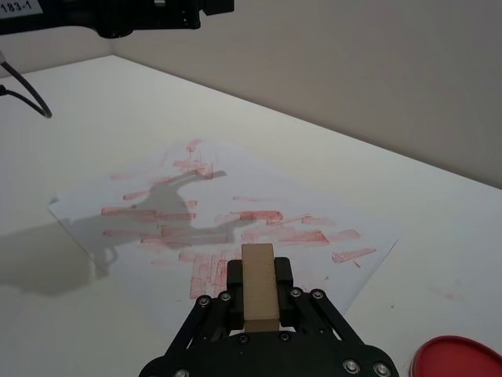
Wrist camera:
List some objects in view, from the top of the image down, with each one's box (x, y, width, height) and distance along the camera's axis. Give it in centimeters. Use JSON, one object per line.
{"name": "white paper sheet", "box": [50, 139, 348, 196], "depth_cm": 28.6}
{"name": "red round lid", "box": [409, 335, 93, 42], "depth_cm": 18.5}

